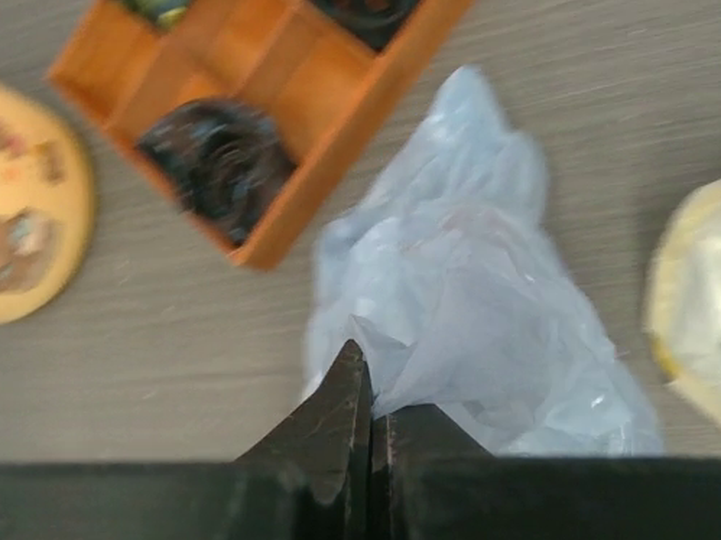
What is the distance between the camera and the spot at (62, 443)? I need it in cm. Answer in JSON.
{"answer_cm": 56.4}
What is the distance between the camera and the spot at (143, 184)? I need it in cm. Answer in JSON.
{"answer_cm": 55.6}
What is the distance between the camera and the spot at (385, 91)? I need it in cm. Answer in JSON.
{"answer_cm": 44.4}
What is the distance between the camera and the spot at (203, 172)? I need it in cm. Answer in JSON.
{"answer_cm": 47.3}
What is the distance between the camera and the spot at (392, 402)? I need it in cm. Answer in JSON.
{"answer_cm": 10.5}
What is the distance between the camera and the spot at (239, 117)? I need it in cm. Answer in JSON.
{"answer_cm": 44.2}
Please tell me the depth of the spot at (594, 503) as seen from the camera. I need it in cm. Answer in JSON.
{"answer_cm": 3.2}
